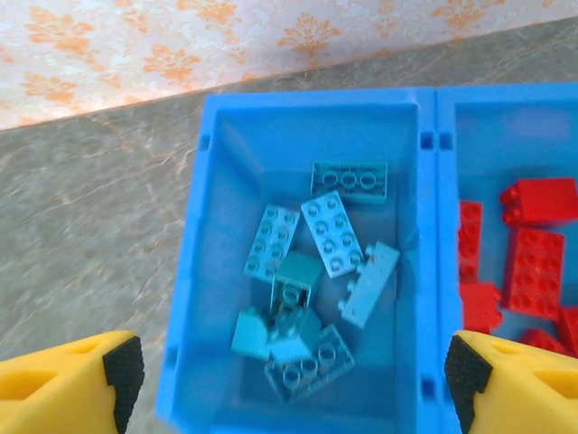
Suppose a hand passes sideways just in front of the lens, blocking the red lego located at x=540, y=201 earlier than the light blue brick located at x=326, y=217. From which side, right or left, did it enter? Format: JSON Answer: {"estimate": "right"}
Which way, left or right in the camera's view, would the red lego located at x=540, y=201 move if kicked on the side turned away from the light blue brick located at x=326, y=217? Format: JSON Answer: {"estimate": "left"}
